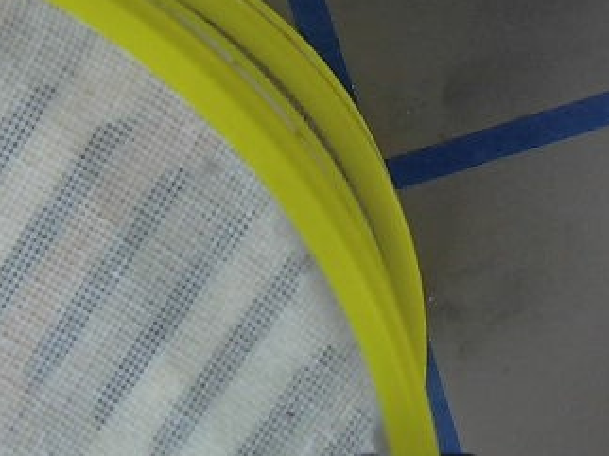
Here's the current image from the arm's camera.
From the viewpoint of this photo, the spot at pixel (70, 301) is 7 in away.
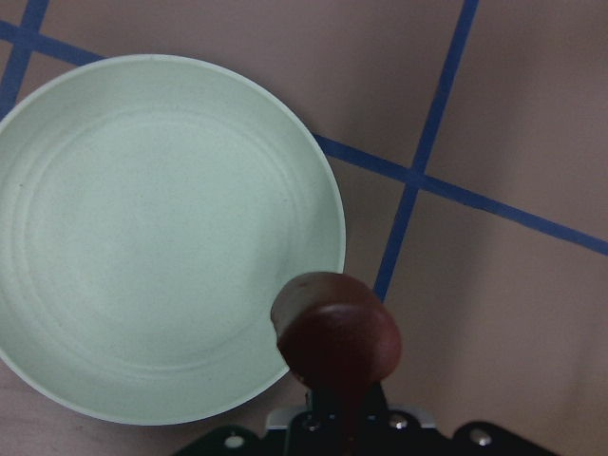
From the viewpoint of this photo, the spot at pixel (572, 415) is 13 in away.
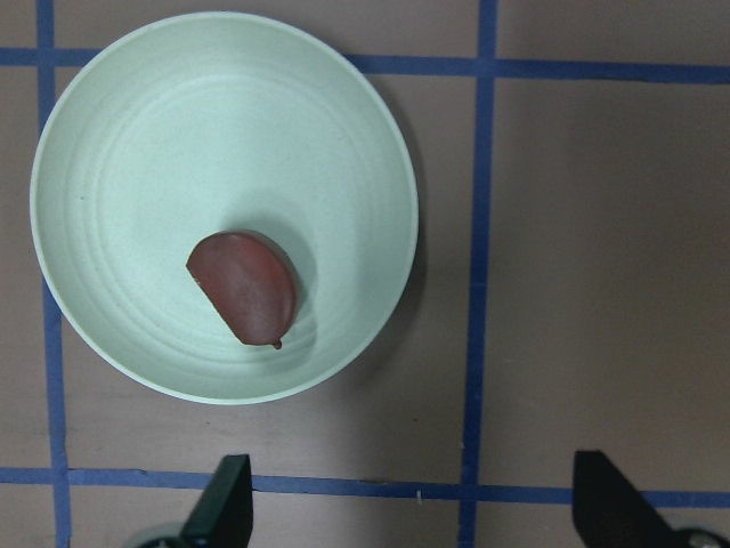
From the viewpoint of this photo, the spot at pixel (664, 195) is 11 in away.
